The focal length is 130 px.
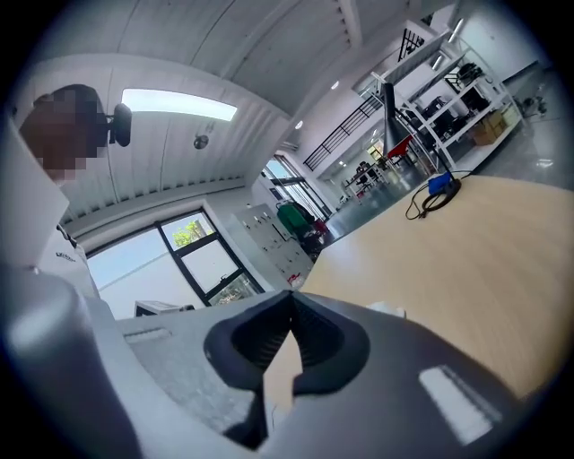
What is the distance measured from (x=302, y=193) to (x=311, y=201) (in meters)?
0.457

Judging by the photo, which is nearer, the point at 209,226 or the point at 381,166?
the point at 209,226

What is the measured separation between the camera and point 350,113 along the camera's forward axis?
4381mm

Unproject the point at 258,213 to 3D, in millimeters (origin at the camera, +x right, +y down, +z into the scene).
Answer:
(-554, -176, 2380)

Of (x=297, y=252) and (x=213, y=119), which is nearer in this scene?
(x=213, y=119)

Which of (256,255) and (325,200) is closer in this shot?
(256,255)

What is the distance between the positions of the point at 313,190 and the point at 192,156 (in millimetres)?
4456

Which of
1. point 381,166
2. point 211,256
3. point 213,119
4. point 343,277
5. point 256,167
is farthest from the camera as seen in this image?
point 381,166

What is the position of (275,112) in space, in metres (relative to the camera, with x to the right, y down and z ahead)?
(-0.219, -1.733, 1.766)

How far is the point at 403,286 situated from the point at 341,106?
6759 millimetres

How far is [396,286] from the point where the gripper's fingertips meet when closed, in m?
0.378

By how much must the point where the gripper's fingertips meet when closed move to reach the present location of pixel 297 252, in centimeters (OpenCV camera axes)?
(14.5, 47.8, 236.6)

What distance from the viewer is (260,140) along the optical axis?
7.976 ft

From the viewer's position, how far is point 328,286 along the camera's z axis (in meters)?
0.565

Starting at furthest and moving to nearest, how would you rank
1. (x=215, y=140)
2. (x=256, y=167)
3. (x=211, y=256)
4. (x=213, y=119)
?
1. (x=256, y=167)
2. (x=211, y=256)
3. (x=215, y=140)
4. (x=213, y=119)

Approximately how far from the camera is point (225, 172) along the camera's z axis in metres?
2.574

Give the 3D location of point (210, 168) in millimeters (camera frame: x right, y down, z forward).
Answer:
(-1441, -992, 2164)

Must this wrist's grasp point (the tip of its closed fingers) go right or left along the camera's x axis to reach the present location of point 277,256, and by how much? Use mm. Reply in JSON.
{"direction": "left", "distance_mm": 187}

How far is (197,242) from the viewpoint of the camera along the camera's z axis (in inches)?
81.07

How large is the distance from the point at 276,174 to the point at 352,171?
126.49 inches

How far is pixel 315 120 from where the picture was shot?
16.326 ft

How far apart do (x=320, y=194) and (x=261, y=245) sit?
3.991 metres

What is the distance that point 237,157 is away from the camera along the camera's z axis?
95.20 inches

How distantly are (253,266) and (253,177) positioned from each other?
2048mm

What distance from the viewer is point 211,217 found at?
235.9cm

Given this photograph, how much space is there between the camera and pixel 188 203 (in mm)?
2040

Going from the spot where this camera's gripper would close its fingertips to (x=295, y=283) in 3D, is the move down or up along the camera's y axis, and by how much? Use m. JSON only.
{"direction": "down", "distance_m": 0.804}
